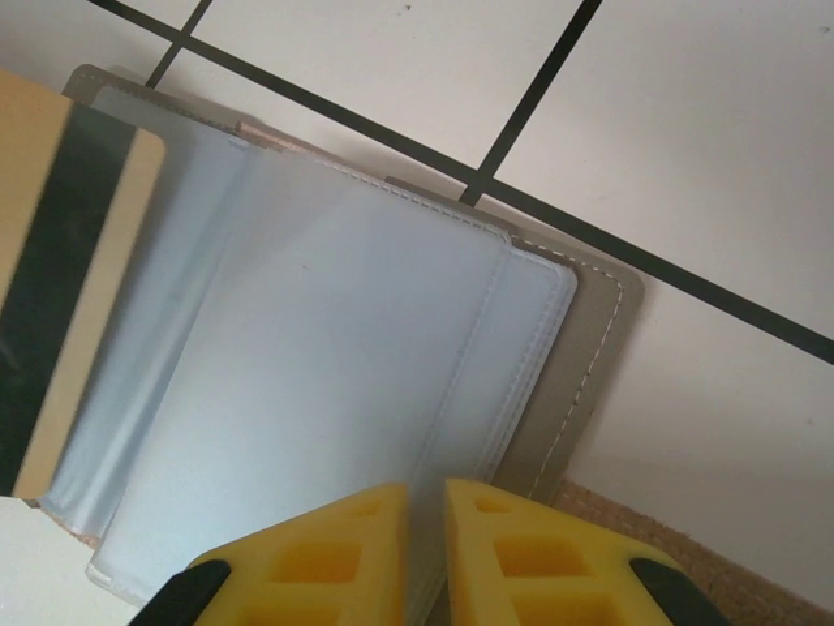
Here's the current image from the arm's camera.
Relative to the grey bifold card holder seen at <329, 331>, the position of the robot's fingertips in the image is lower.
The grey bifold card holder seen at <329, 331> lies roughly 3.8 centimetres from the fingertips.
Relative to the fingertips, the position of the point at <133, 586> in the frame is lower.
